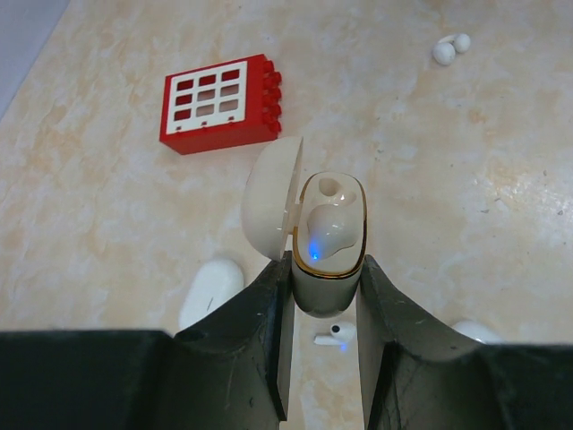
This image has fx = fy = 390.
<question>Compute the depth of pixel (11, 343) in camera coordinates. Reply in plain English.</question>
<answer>I'd estimate 1.4in.</answer>
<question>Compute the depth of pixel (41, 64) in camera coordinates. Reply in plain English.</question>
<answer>I'd estimate 19.0in.</answer>
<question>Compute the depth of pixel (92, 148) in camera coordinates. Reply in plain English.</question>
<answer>I'd estimate 16.2in.</answer>
